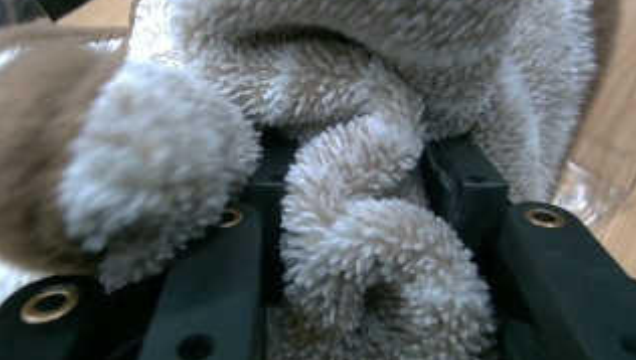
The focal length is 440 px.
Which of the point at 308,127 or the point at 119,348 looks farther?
the point at 308,127

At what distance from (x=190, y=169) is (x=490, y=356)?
0.192ft

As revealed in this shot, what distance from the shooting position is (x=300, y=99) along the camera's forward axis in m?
0.084

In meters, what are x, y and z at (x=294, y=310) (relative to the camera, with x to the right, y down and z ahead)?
(-0.004, 0.023, 0.077)

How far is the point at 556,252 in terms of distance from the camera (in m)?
0.067

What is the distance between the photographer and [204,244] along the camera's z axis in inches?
2.81

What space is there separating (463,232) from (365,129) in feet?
0.087

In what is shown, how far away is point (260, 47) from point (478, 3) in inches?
1.61

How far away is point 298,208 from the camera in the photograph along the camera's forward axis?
0.257 feet

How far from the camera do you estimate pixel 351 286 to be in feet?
0.241

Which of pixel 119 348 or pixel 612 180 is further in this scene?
pixel 612 180

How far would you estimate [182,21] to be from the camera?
0.082 m

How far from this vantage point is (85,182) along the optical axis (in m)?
0.066

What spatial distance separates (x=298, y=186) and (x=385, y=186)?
0.017 m

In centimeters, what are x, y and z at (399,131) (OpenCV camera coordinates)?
(1.5, -0.9, 8.2)

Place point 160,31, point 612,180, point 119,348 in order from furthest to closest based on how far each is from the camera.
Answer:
point 612,180
point 160,31
point 119,348

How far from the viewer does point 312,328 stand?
76 mm
